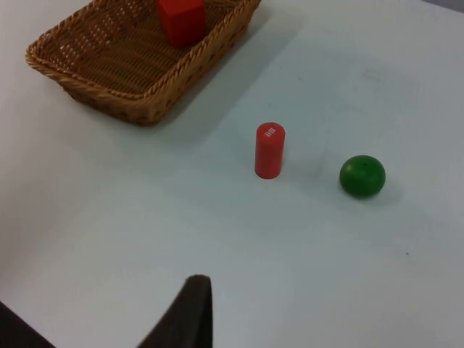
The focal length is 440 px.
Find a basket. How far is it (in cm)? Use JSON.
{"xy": [110, 54], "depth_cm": 58.9}
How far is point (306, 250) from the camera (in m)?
0.42
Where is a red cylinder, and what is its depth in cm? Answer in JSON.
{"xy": [270, 133], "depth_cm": 43.3}
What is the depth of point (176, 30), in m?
0.56
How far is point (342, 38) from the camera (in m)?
0.61
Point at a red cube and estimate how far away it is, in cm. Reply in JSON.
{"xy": [183, 17], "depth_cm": 55.2}
